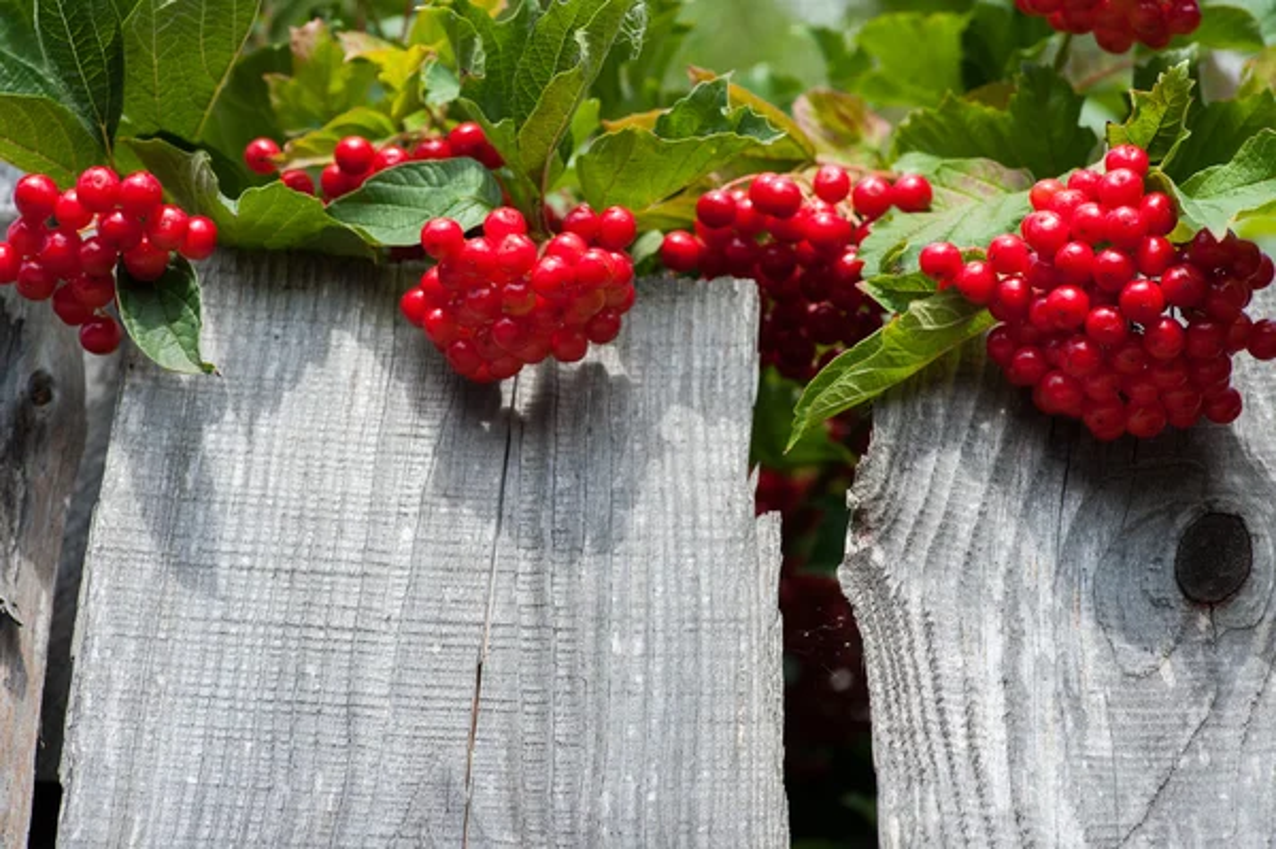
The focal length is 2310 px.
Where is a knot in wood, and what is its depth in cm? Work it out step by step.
Position in the image: (1213, 558)
Opposite edges: (1196, 601), (1232, 515)
Size in pixels = √((1232 - 1196)² + (601 - 515)²) = 93 px
Real size ≈ 2.0 cm
Depth = focal length · real size / size in pixels = 2310 · 2.0 / 93 = 49.7 cm
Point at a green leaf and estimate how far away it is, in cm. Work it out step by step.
Position in the image: (249, 209)
Opposite edges: (126, 143), (371, 256)
Size in pixels = √((371 - 126)² + (256 - 143)²) = 270 px
Real size ≈ 6.0 cm
Depth = focal length · real size / size in pixels = 2310 · 6.0 / 270 = 51.3 cm
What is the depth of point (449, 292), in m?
0.51
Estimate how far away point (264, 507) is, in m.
0.51
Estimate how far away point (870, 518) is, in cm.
50.0
